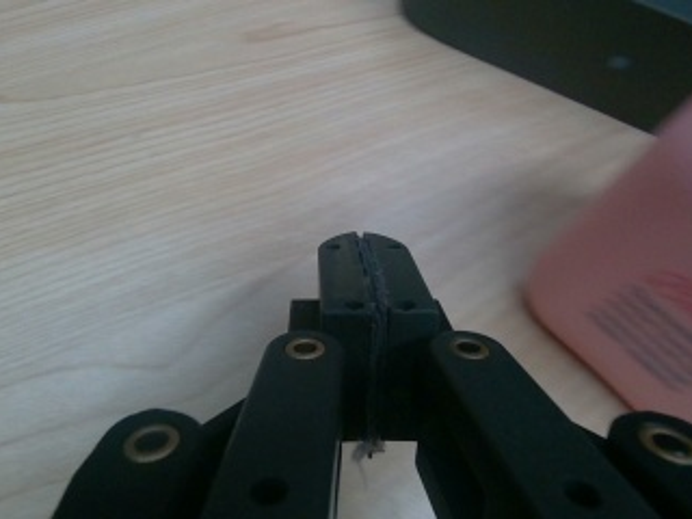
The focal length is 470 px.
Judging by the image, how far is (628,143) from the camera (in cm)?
18.2

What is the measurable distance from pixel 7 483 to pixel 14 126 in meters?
0.109

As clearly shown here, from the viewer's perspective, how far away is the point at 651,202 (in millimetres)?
96

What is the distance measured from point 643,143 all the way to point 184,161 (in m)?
0.169

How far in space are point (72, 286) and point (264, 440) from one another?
0.096 meters

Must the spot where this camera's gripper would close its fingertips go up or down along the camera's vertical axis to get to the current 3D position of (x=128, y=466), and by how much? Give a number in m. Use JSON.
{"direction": "down", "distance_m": 0.016}

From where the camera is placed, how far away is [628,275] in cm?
10.8

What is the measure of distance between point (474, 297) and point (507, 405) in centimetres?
8.2

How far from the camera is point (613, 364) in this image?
0.125 metres

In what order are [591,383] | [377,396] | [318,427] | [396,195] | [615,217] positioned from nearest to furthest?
1. [318,427]
2. [377,396]
3. [615,217]
4. [591,383]
5. [396,195]

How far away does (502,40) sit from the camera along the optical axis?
0.184 meters

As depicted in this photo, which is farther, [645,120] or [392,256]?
[645,120]

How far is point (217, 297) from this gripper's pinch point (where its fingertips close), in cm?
4.1

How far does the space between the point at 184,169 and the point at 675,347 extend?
0.457 feet

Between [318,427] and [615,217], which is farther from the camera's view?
[615,217]

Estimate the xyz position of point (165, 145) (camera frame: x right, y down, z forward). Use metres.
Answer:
(-0.060, -0.037, 0.151)

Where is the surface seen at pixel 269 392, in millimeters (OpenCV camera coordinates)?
(-11, 18, 64)

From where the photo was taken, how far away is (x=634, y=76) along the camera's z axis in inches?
6.82

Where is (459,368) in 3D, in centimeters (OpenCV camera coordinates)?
(1.6, 1.6, 7.0)

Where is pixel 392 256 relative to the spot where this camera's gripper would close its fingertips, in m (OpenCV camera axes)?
(0.007, -0.008, -0.015)

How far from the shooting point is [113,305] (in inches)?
4.86

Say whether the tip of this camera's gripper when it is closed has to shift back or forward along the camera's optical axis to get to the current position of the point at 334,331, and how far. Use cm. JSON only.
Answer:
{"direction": "back", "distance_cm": 3.3}

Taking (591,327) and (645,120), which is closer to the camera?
(591,327)

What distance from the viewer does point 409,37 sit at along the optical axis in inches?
7.66

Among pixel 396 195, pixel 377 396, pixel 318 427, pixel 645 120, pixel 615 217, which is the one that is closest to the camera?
pixel 318 427

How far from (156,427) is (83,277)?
0.276 feet

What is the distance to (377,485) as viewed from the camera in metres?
0.109
